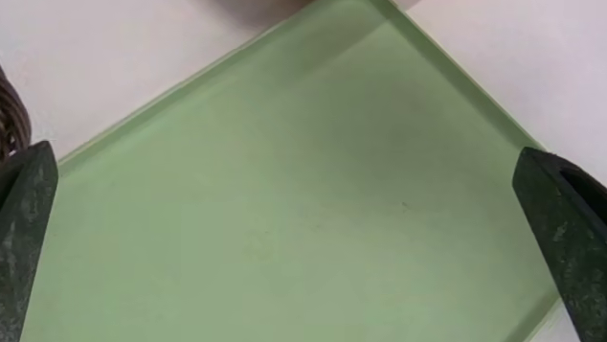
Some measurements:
[request] Could you tell me how far apart the point at (12,188) and the point at (450,58) really are? Use meters. Round it. Tell me briefly.
[reply] Just about 0.42 m.
[request] I'm checking: the point at (152,127) further than 0.3 m from the camera? Return a boolean.
[reply] true
[request] Let me know the depth of the point at (312,322). Use meters. Round it. Tell me briefly.
[reply] 0.37 m from the camera.
[request] Who's farther from the camera here, the point at (563,182) or the point at (207,288)? Tell me briefly.
[reply] The point at (207,288).
